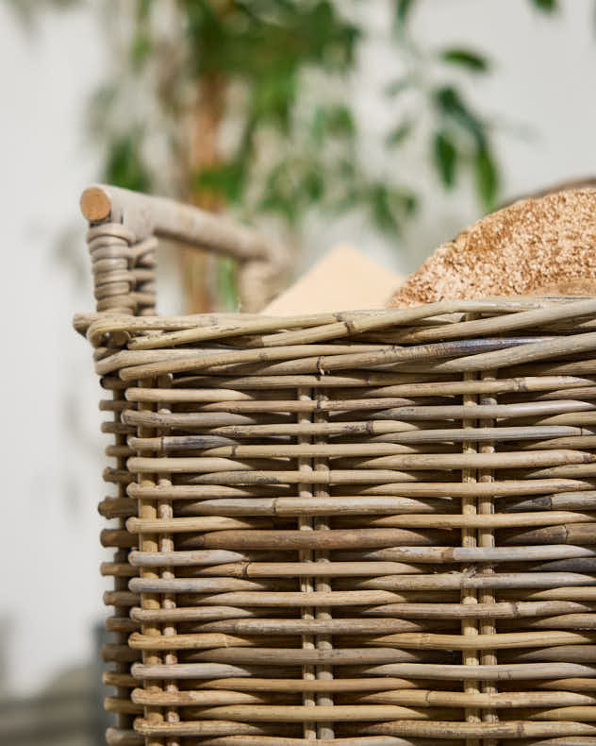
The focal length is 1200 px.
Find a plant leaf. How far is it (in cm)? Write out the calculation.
Pixel: (486, 177)
Edges: (482, 147), (489, 210)
Apparent span = sqrt((489 - 482)**2 + (210 - 147)**2) = 63 px
Real span ~ 5.5 cm
Depth = focal length * real span / apparent span = 1200 * 5.5 / 63 = 104.8 cm
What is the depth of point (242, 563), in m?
0.533
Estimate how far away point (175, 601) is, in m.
0.540
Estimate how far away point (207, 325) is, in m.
0.533
